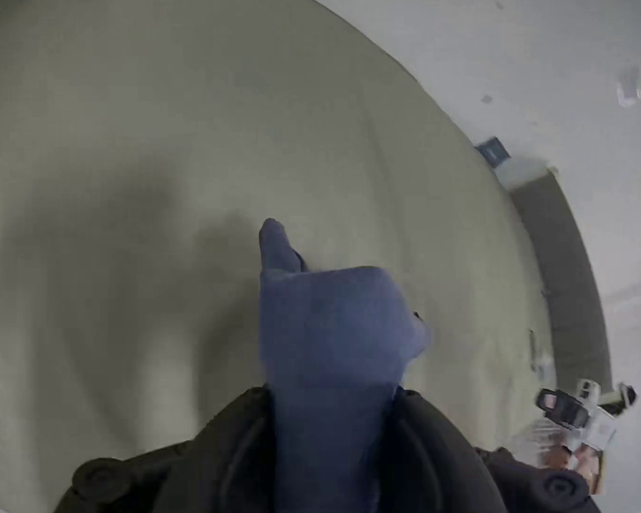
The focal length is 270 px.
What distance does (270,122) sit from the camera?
0.260 meters

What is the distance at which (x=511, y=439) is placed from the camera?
1.413 feet

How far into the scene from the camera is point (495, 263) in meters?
0.607

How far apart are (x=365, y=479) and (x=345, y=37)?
0.812 metres

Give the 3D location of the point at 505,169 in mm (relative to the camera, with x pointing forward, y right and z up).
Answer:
(1200, 1015, 498)

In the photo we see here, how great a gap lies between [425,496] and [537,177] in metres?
1.662

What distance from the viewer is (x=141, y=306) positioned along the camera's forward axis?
0.143 m

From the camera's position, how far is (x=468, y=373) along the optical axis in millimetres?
352

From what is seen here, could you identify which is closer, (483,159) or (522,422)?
(522,422)

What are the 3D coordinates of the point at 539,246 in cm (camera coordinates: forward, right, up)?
(102.0, 106.5, 6.2)

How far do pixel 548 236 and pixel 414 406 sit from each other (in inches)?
56.12

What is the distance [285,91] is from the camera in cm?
29.3

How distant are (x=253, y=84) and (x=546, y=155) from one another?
156.4 cm

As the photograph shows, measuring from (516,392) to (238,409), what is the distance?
29.09 inches

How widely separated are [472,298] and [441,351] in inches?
6.85

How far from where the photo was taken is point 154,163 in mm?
172

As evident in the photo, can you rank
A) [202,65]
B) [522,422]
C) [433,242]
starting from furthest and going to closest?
[522,422] > [433,242] > [202,65]

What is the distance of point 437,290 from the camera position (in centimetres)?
35.7

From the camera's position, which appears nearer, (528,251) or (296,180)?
(296,180)

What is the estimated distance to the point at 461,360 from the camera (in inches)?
13.71

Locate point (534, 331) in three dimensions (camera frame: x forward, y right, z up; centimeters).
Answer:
(75.3, 78.9, -26.8)

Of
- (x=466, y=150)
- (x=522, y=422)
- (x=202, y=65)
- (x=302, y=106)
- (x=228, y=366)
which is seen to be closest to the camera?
(x=228, y=366)

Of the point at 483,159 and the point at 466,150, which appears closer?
the point at 466,150
